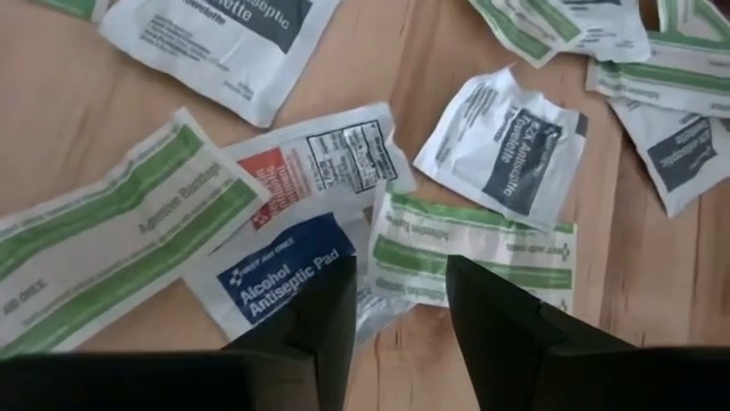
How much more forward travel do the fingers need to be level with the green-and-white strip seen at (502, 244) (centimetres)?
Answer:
1.9 centimetres
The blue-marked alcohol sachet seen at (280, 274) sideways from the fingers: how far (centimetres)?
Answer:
3.6 centimetres to the left
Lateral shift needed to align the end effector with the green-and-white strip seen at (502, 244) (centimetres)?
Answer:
3.4 centimetres to the right
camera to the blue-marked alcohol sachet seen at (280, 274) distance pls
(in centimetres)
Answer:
10.3 centimetres
